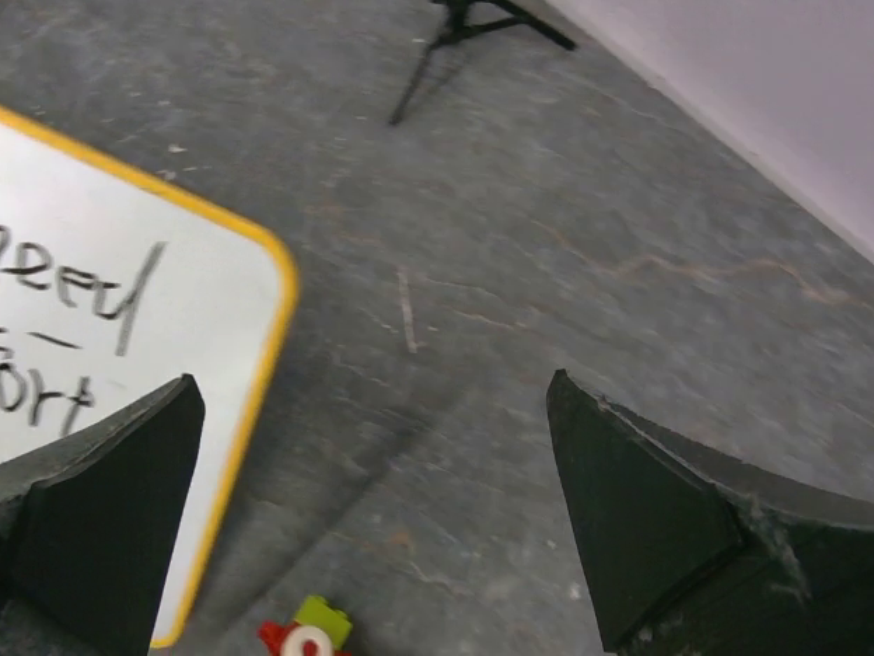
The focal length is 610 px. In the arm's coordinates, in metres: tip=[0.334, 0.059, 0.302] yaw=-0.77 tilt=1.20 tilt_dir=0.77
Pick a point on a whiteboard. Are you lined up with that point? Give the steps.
Whiteboard: at (20, 281)
Going straight down, the gripper lands at: (349, 473)
Error right in the picture ≈ -0.166 m
Error up in the picture ≈ 0.080 m
Picture right, in the arm's axes = (cos(yaw), sin(yaw)) = (cos(-0.77), sin(-0.77)) = (0.718, -0.696)
Picture up, in the arm's axes = (-sin(yaw), cos(yaw)) = (0.696, 0.718)
Move = error right · picture right + error up · picture up = -0.166 · (0.718, -0.696) + 0.080 · (0.696, 0.718) = (-0.064, 0.173) m
New position = tip + move = (0.334, 0.059) + (-0.064, 0.173) = (0.270, 0.232) m
Distance to move = √((-0.064)² + 0.173²) = 0.184 m
Lined up (within 0.02 m)? 0.184 ≥ 0.02, so no
